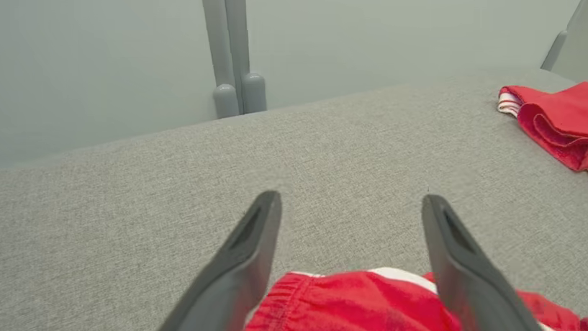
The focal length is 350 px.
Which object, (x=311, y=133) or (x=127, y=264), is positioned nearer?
(x=127, y=264)

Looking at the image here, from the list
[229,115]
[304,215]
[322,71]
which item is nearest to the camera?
[304,215]

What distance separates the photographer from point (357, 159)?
0.290 m

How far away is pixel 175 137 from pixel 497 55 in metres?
0.894

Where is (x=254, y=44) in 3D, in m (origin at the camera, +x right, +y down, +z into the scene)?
(-0.064, -0.203, 0.612)

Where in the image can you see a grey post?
[232, 24]

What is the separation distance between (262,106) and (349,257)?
1.660 feet

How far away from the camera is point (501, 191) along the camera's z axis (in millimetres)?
263

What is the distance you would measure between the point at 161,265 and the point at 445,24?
766 mm

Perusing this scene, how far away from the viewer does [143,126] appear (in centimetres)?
60.9

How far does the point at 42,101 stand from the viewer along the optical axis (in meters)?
0.526

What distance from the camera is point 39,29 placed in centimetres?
47.1

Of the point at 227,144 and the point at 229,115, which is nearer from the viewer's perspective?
the point at 227,144

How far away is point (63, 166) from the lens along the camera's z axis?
0.292m

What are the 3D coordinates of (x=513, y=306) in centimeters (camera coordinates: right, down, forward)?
(4.3, 2.7, 6.2)

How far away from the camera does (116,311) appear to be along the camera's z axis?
7.53 inches

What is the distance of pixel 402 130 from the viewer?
1.072 ft

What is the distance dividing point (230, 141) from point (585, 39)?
191.2 centimetres
